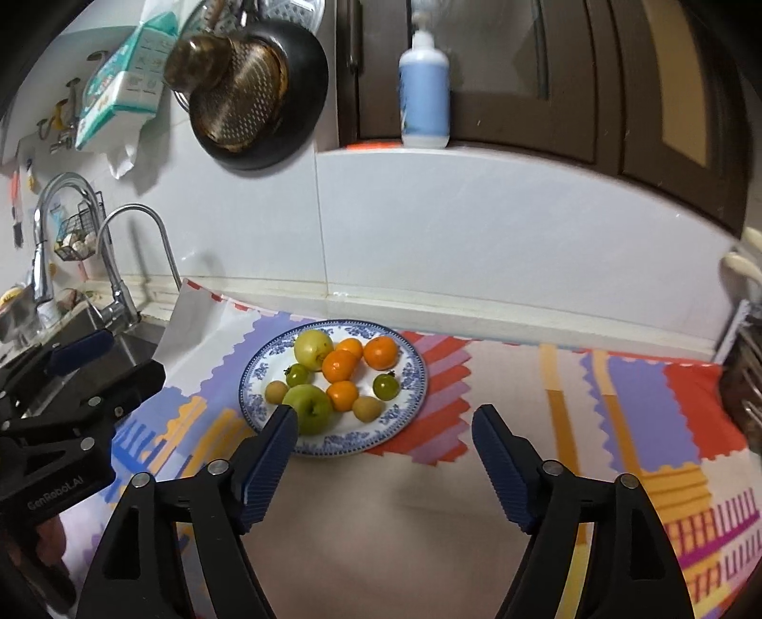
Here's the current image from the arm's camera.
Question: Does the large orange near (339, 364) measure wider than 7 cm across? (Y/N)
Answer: N

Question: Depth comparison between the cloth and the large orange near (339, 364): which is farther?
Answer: The large orange

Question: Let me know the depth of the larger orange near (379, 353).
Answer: 33.6 cm

